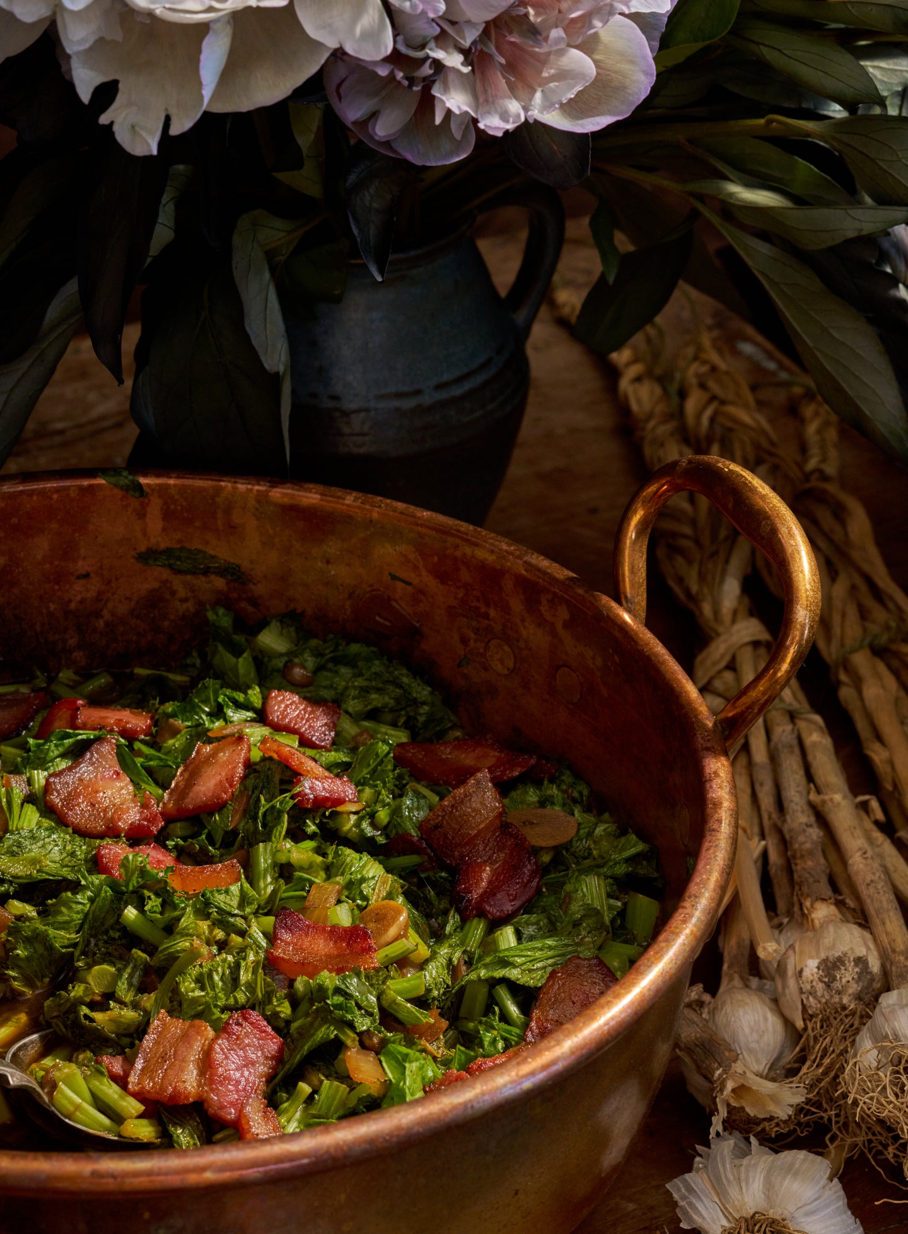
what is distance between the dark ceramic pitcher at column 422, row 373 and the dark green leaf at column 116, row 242 It comes to 0.211 m.
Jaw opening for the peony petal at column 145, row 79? My estimate is 0.061 m.
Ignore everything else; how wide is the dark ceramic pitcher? Probably around 0.138 m.
